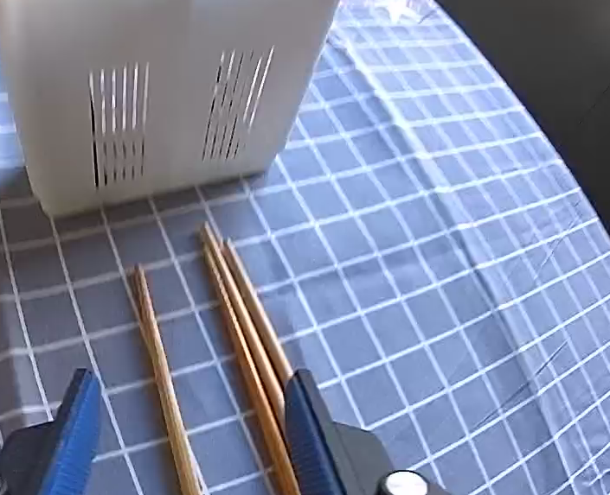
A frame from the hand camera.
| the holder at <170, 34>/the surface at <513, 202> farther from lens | surface at <513, 202> |
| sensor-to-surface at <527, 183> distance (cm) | 37 |
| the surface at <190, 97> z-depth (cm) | 22 |
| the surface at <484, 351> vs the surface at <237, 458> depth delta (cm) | 7 |
